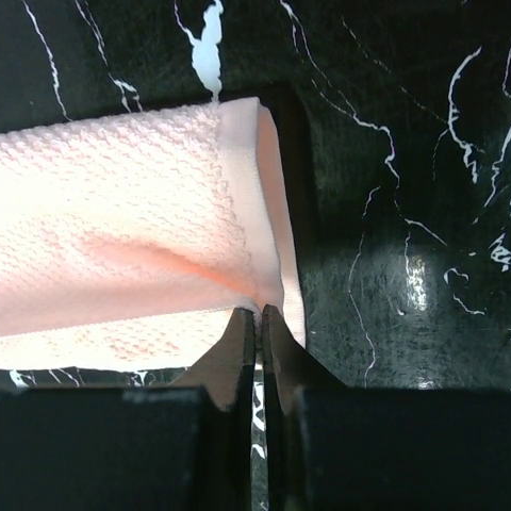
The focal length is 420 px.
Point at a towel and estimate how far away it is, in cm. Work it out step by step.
Pixel: (97, 244)
Opposite edges: (82, 120), (115, 369)
Span in the image = sqrt((115 - 82)**2 + (369 - 120)**2) = 251 px
True span ~ 11.7 cm
Distance = focal length * true span / span in the image = 420 * 11.7 / 251 = 19.6 cm
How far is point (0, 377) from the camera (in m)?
0.28
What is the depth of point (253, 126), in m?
0.14
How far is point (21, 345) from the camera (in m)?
0.21
